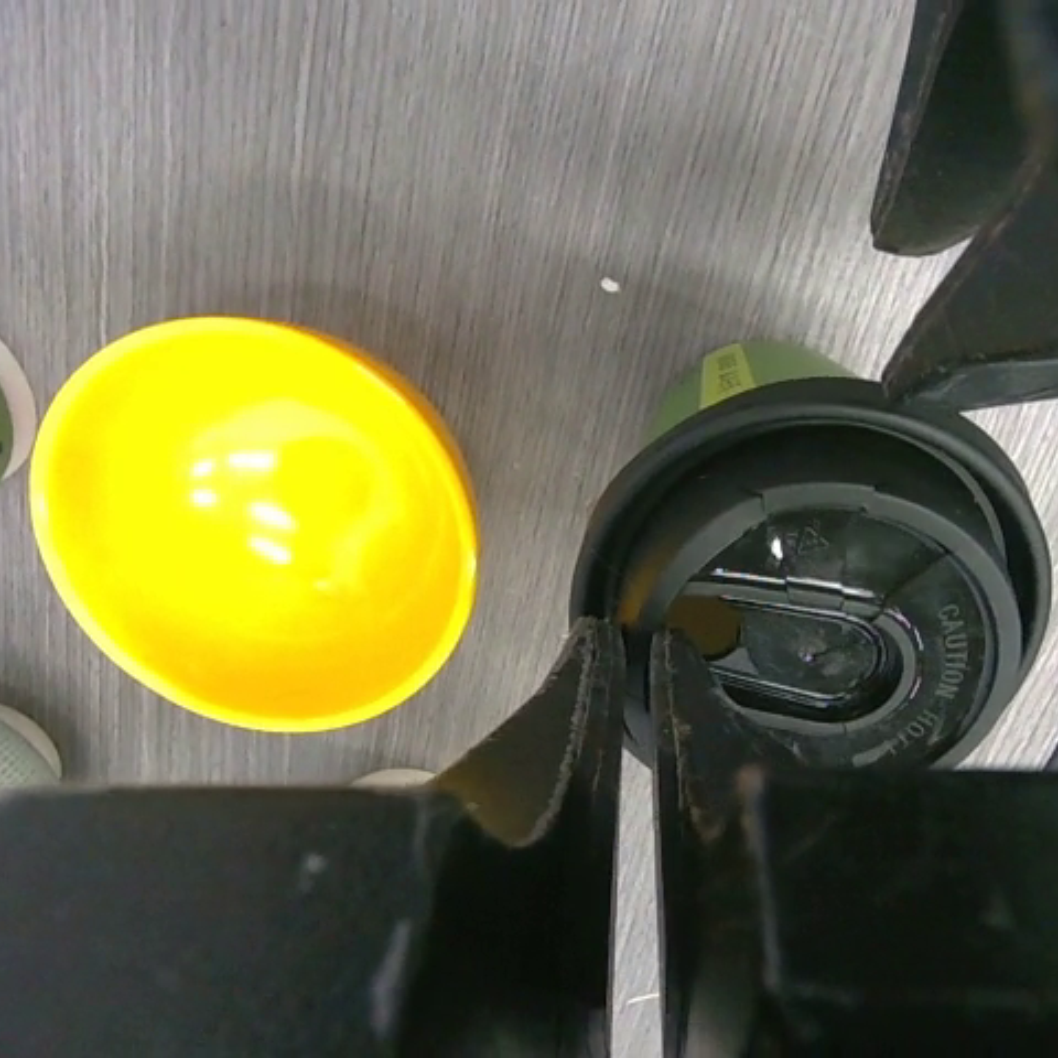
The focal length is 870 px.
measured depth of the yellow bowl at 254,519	250 mm
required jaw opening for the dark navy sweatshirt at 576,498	no dark navy sweatshirt in view
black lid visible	yes
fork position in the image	not in the image
